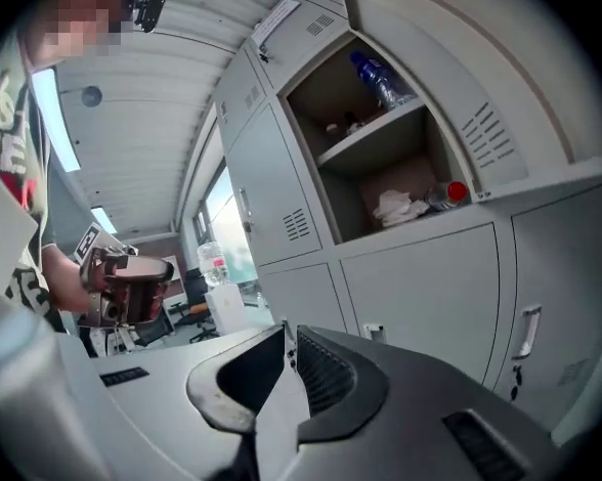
Along the viewing direction, how far away is the surface at [304, 319]? I need it in metres. Leave out the unit.
0.406
Let me know how far beyond the surface at [334, 170] the surface at [242, 319] sits along the viewing direction. I need it in metres. Leave out the unit.
0.989
dist the surface at [242, 319] to the surface at [226, 177]? I need it in metres. Leave out the unit.
1.923
Give me the depth of the surface at [226, 177]. I need it in metres. Leave out the unit.
2.066
The surface at [268, 224] is how far from the camera? I need it in metres. Leave out the unit.
0.427
